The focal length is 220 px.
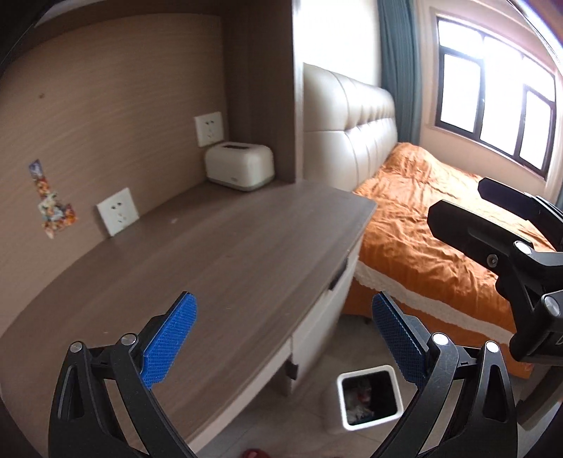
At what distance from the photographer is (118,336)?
0.207 m

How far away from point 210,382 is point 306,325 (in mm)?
226

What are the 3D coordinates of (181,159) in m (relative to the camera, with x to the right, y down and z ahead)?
(-0.256, -0.195, 0.489)

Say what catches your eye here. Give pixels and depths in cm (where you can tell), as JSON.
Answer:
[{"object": "wooden desk", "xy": [218, 254], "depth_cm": 33.9}, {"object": "sticker strip", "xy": [52, 200]}, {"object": "orange cover", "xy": [439, 246], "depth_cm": 72.3}, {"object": "white toaster-like box", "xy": [240, 166], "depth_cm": 46.8}, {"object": "white square trash bin", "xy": [369, 398], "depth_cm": 64.1}]

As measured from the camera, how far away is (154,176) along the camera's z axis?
0.443 meters

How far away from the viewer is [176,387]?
170mm

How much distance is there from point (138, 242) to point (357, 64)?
1683 millimetres

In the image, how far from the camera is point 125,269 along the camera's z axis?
30.9cm

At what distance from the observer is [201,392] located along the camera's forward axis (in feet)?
0.553

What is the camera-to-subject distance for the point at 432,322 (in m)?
0.680

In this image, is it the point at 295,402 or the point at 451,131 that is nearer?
the point at 295,402

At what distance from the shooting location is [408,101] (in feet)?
5.284

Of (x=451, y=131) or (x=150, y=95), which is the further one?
(x=451, y=131)

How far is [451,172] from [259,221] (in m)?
1.913

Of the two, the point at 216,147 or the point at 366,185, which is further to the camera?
the point at 366,185

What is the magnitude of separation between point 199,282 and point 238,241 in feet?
0.342

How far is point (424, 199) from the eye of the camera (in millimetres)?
1020

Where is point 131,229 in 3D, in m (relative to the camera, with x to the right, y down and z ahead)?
(-0.342, -0.015, 0.407)
